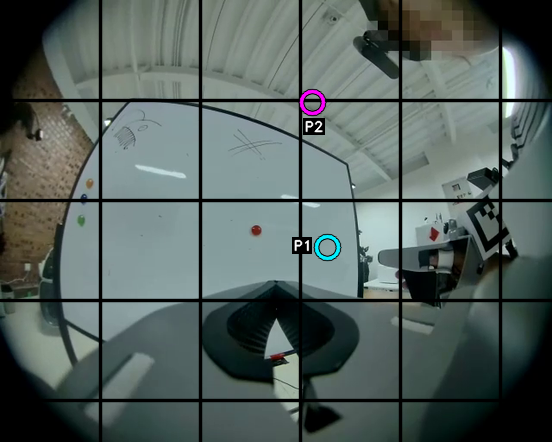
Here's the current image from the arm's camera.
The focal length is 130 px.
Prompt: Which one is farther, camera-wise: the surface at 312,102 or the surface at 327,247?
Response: The surface at 312,102

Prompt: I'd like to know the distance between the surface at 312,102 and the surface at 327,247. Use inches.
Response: 73.1 inches

